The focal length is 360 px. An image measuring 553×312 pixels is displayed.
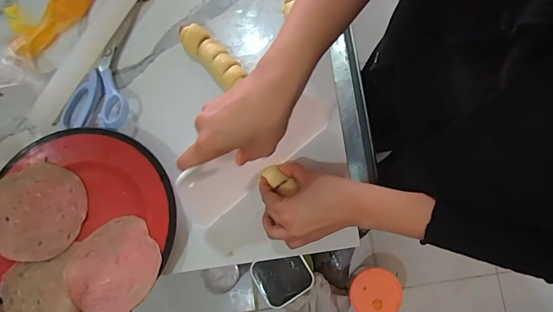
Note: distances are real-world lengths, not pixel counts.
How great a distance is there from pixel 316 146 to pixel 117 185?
24.1 centimetres

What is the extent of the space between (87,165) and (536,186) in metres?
0.46

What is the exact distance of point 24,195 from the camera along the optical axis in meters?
0.45

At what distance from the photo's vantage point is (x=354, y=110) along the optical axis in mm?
662

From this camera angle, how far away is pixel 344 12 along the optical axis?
306 millimetres

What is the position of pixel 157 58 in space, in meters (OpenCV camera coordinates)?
(-0.152, -0.125, 0.486)

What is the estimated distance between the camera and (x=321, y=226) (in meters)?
0.37

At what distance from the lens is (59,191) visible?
45.6 cm

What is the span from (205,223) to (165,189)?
0.198 feet

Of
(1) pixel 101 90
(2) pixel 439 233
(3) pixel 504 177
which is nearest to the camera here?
(3) pixel 504 177

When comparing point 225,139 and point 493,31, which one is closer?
point 493,31

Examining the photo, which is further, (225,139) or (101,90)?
(101,90)

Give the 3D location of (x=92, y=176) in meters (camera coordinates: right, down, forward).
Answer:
(-0.215, 0.025, 0.456)

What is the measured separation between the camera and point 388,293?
1068mm

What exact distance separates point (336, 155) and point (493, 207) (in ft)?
0.63

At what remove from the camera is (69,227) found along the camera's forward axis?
457 mm

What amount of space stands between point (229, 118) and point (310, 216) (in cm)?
13.5

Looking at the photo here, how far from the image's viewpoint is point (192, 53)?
466 millimetres

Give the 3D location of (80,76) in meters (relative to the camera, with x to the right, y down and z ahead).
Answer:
(-0.245, -0.101, 0.488)

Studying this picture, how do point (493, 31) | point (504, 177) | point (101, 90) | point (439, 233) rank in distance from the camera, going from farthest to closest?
1. point (101, 90)
2. point (439, 233)
3. point (504, 177)
4. point (493, 31)

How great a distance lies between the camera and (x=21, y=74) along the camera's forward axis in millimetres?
453

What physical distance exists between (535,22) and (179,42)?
1.349ft

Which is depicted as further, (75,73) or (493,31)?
(75,73)
